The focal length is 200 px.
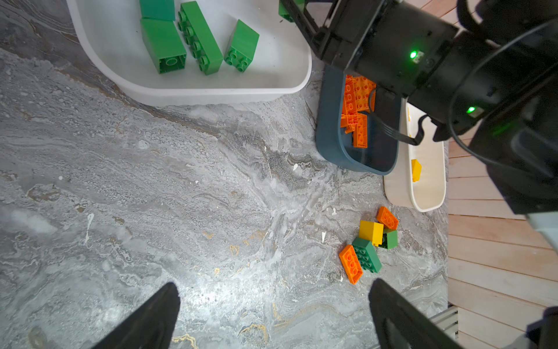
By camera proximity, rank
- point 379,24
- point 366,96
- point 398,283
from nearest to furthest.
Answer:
point 379,24
point 366,96
point 398,283

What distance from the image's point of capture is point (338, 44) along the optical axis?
0.168 meters

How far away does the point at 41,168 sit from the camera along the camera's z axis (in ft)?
0.609

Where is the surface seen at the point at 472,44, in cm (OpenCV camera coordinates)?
(14.8, -9.4, 14.5)

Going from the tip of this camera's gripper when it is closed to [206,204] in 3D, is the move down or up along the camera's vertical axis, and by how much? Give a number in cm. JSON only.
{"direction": "up", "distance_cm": 2.1}

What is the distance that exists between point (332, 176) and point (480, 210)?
0.611m

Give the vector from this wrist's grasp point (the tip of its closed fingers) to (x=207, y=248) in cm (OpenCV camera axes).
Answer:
(-8.6, 3.3, 16.4)

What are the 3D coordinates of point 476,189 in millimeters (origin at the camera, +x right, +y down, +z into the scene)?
(665, 26, 637)

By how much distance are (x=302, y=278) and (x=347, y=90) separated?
12.87 inches

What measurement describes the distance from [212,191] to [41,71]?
19.5 cm

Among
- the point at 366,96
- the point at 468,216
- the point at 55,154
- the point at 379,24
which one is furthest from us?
the point at 468,216

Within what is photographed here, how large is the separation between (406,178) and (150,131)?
0.462 metres

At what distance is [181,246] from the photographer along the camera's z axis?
24.3 centimetres

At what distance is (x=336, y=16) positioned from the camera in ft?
0.519

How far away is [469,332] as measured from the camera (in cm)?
61.7

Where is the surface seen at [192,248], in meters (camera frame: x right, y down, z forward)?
(-0.103, 0.080, 0.248)

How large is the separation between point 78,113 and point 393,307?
0.972 feet

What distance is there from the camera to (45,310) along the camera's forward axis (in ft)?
0.602

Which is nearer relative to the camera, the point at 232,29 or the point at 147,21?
the point at 147,21

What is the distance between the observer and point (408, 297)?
1.632ft

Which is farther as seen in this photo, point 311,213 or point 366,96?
point 366,96

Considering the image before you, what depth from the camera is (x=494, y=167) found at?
5.81 inches

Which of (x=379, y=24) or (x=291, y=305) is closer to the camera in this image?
(x=379, y=24)

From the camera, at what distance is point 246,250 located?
0.932 ft

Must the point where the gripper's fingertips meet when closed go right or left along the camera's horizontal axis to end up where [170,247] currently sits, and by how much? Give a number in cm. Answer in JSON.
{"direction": "left", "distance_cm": 12.3}

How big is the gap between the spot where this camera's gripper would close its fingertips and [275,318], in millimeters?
258

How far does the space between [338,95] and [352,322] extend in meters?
0.402
